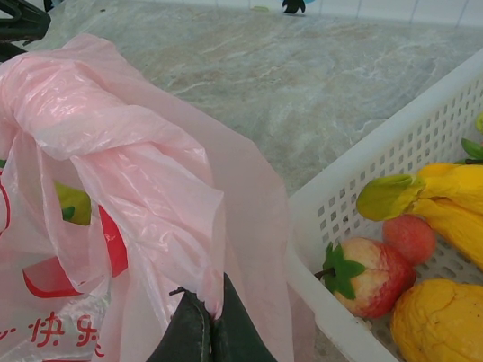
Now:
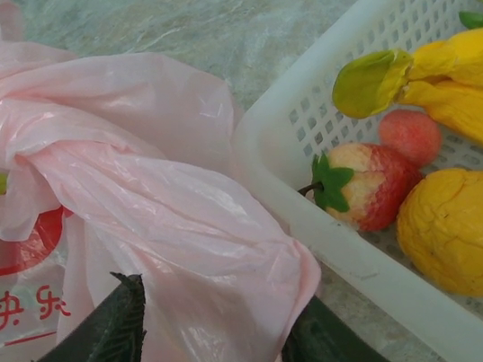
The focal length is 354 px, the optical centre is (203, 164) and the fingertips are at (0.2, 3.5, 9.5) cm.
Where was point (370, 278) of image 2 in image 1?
out of view
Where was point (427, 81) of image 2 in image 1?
[432, 199]
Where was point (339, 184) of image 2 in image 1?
[350, 275]
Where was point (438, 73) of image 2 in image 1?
[442, 195]
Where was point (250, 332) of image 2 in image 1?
out of view
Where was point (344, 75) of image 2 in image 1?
[369, 188]
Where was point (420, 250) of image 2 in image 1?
[410, 344]
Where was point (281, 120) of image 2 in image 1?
[311, 213]
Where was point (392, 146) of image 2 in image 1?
[394, 244]
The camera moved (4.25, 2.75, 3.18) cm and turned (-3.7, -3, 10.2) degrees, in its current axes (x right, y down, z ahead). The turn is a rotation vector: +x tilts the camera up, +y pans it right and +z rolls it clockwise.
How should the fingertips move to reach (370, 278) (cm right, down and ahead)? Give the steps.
Match in image 1: out of view, so can't triangulate
Depth ≈ 12.7 cm
Right of the camera = (x - centre x) * depth / focal length = (370 - 203) * 12.7 / 354 = 6.0 cm
Down from the camera = (y - centre y) * depth / focal length = (278 - 164) * 12.7 / 354 = 4.1 cm
Offset = (right, down, depth) - fingertips = (6.0, 4.1, 12.7) - (0.2, 3.5, 9.5) = (5.8, 0.6, 3.2) cm
Between the fingers? no
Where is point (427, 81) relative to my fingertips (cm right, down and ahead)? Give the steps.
Match in image 1: (432, 199)
Lens distortion: small
With the camera's turn undone = (432, 199) rotated by (3.7, 3, -10.2) degrees = (460, 133)
Shift in y = 133 - 81 = 52 px
Pixels from centre = 133 - 164 = -31 px
Depth = (focal length * move down - pixels from centre * move ahead) / shift = (354 * 2.75 - (-31) * 3.18) / 52 = (973.5 - (-98.58)) / 52 = 1072.08 / 52 = 20.6 cm
Right of the camera ≈ 13.3 cm
Down from the camera ≈ -4.9 cm
Offset = (right, down, depth) - fingertips = (13.3, -4.9, 20.6) - (0.2, 3.5, 9.5) = (13.1, -8.4, 11.1) cm
Between the fingers? no
